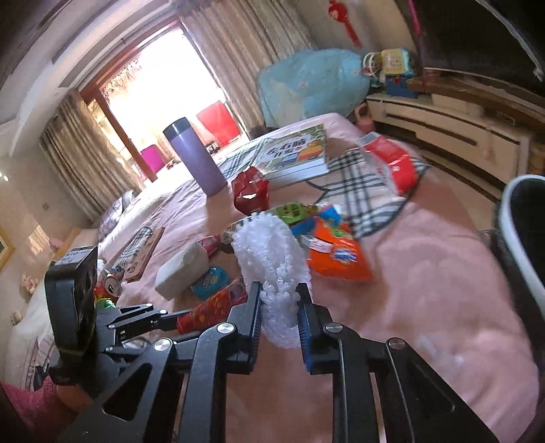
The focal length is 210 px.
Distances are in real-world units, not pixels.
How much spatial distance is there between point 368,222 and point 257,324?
173 mm

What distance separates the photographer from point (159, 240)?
45.4 centimetres

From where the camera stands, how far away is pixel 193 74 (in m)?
2.28

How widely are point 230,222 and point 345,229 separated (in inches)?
8.15

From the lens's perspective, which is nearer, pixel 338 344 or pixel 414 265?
pixel 338 344

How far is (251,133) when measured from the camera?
2.18m

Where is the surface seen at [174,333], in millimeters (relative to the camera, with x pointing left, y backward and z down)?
(123, -211, 119)

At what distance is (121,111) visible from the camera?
7.278 ft

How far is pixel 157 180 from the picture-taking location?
199.7cm

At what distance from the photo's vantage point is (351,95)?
1.22 m

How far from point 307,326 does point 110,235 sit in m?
2.09

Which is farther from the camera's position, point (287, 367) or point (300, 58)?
point (300, 58)

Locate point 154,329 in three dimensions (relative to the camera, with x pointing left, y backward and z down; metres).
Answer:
(0.125, -0.174, 0.098)

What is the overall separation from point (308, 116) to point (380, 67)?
0.68 m

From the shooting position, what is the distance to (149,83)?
7.001 feet

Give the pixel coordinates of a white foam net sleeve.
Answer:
(272,258)

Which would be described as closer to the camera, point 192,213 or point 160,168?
point 192,213

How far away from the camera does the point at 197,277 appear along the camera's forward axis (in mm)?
247
